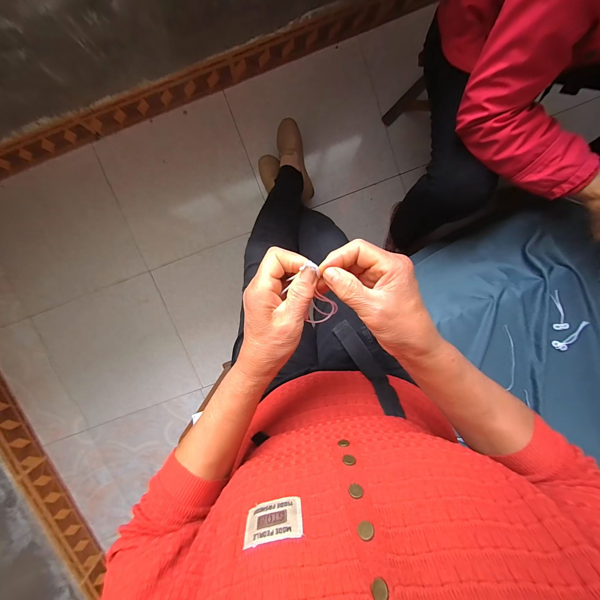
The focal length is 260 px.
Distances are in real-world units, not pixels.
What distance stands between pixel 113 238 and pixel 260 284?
3.603 feet

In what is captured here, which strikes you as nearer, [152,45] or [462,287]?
[462,287]

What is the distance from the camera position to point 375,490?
0.739 ft

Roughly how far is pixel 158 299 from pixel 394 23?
1349 mm

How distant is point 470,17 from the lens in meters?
0.51

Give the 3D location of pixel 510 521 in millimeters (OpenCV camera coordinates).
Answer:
(160, 168, 199)

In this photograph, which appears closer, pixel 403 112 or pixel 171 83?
pixel 171 83

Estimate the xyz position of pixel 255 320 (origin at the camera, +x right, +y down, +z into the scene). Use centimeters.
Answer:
(-4.2, 2.0, 25.0)

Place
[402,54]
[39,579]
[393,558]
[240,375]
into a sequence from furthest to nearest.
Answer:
[39,579] → [402,54] → [240,375] → [393,558]

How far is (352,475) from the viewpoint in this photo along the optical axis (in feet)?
0.77

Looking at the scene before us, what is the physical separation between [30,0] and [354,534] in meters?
1.06

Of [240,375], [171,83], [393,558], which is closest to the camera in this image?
[393,558]

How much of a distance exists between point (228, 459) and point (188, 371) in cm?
93.5

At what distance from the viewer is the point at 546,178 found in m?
0.44

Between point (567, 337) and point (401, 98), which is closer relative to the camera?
point (567, 337)

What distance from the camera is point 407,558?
0.598 ft

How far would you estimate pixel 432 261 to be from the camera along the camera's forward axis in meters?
0.72

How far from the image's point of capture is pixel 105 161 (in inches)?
39.81

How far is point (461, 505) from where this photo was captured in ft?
0.68

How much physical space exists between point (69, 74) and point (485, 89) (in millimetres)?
1017

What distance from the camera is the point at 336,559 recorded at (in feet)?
0.61

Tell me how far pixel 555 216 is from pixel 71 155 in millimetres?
1530

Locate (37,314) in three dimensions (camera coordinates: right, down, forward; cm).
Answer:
(-113.4, 6.1, 113.7)
